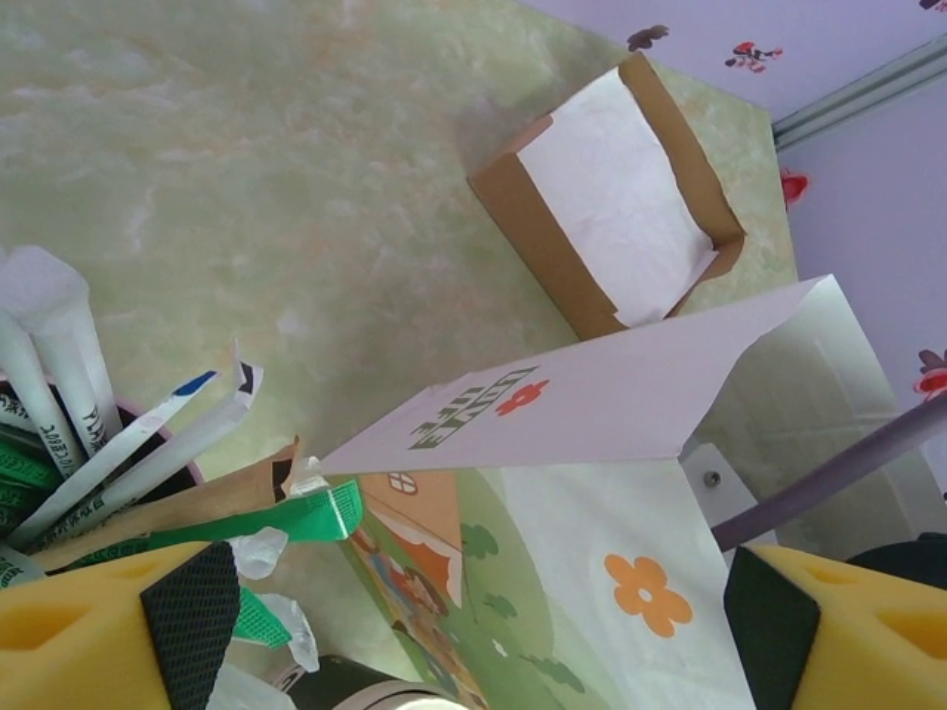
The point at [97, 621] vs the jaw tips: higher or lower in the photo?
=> lower
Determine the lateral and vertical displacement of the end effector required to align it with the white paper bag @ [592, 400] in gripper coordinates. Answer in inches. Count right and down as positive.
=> [+1.5, +1.5]
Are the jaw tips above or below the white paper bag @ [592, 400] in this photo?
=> below
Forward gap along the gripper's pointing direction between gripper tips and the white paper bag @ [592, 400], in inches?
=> 3.9
